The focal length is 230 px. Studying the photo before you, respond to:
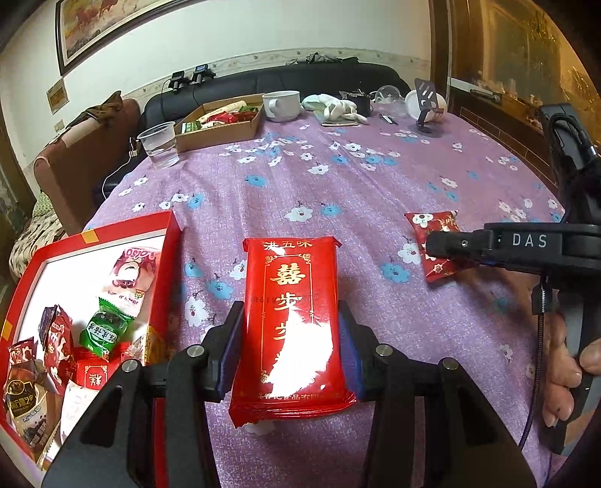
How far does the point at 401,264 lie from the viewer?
178 millimetres

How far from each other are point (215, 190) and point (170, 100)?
143.8 centimetres

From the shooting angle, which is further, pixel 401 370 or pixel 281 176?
pixel 281 176

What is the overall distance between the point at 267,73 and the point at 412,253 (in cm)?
151.1

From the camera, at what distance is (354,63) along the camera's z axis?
1.17 metres

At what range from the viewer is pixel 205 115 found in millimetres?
543

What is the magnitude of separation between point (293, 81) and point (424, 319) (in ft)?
4.91

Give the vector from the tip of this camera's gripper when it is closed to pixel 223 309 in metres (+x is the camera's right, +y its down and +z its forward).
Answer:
(-0.047, 0.011, 0.029)

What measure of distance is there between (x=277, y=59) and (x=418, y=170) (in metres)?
1.55

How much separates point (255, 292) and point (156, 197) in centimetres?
25.6

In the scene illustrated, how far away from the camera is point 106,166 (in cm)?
101.5

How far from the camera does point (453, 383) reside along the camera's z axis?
0.05 metres

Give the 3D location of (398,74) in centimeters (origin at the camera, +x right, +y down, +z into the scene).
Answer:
(76.3, -120.1, 115.7)

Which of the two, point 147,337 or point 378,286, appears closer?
point 147,337

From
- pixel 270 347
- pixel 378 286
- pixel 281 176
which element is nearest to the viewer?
pixel 270 347

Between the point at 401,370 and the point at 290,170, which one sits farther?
the point at 290,170

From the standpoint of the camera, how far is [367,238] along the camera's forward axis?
0.20m

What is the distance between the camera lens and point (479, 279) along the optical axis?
0.500 ft

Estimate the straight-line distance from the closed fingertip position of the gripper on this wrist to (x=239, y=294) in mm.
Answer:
54

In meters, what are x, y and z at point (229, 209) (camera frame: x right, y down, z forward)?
(-0.065, -0.041, 0.245)

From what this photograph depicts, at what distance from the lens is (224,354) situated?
0.249 feet

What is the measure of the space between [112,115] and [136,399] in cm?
159.1

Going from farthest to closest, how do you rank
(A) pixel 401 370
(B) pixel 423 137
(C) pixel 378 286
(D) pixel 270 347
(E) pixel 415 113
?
1. (E) pixel 415 113
2. (B) pixel 423 137
3. (C) pixel 378 286
4. (D) pixel 270 347
5. (A) pixel 401 370

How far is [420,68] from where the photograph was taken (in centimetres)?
121.9

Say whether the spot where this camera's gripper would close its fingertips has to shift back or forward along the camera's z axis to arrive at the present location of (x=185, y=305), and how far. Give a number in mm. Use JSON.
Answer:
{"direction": "forward", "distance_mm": 31}

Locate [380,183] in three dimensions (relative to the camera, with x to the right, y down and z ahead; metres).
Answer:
(0.110, -0.076, 0.259)

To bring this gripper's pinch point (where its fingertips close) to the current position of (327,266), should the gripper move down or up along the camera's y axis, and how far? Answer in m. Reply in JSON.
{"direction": "up", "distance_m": 0.024}
